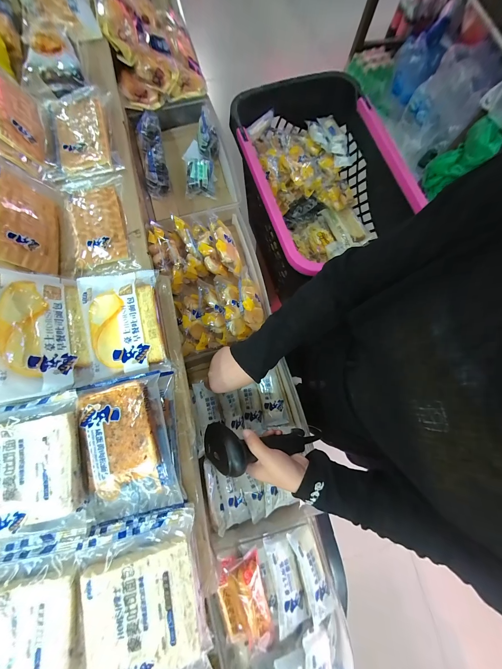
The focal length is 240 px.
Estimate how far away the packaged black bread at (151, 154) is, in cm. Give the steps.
Endpoints: (144, 111), (160, 197)
True span ≈ 20.8 cm
Apparent span = √((160 - 144)² + (197 - 111)²) = 87 px
Distance from the camera = focal length × true span / apparent span = 240 × 20.8 / 87 = 57.4 cm
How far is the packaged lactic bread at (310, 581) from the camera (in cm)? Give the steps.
Endpoints: (298, 527), (326, 618)
True span ≈ 15.0 cm
Apparent span = √((326 - 298)² + (618 - 527)²) = 95 px
Distance from the camera = focal length × true span / apparent span = 240 × 15.0 / 95 = 37.9 cm
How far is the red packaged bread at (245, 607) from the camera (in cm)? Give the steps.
Endpoints: (231, 556), (252, 653)
True span ≈ 14.3 cm
Apparent span = √((252 - 231)² + (653 - 556)²) = 99 px
Distance from the camera = focal length × true span / apparent span = 240 × 14.3 / 99 = 34.7 cm
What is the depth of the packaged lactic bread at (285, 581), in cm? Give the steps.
Endpoints: (277, 535), (293, 633)
True span ≈ 15.4 cm
Apparent span = √((293 - 277)² + (633 - 535)²) = 99 px
Distance from the camera = focal length × true span / apparent span = 240 × 15.4 / 99 = 37.3 cm
